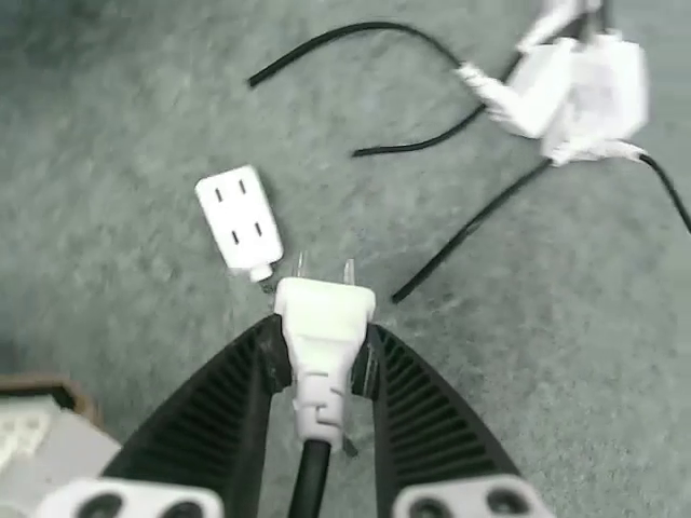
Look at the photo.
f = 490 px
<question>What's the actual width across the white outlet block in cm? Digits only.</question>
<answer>3.1</answer>
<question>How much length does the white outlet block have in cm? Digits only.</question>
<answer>5.7</answer>
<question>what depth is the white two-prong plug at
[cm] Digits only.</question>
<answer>12.7</answer>
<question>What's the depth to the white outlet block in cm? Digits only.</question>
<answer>24.3</answer>
